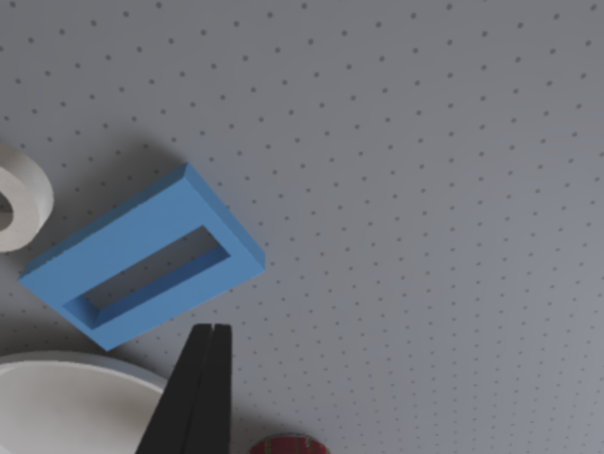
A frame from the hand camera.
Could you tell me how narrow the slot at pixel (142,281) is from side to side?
2.6 cm
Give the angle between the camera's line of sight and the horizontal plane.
54°
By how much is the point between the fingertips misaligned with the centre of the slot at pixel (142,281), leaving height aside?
9.8 cm
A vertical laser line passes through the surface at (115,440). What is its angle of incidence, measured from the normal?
0°
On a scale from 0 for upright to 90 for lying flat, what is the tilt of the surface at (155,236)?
90°
